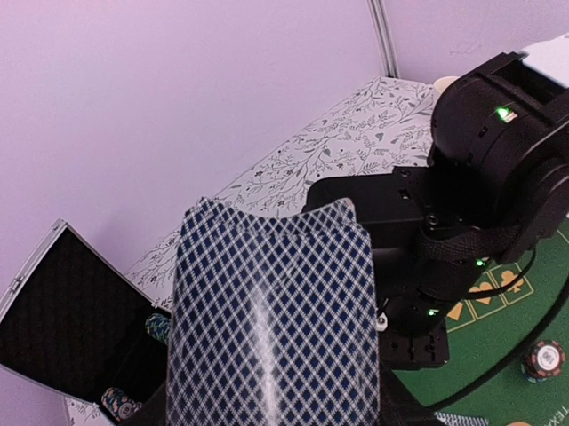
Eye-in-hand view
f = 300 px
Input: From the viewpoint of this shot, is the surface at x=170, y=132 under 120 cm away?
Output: yes
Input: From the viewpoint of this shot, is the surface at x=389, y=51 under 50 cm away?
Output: no
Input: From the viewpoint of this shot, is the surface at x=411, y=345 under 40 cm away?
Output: yes
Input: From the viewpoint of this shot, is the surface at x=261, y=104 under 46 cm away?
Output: no
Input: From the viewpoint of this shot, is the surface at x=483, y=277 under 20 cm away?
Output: no
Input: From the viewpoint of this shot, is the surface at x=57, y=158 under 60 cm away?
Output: yes
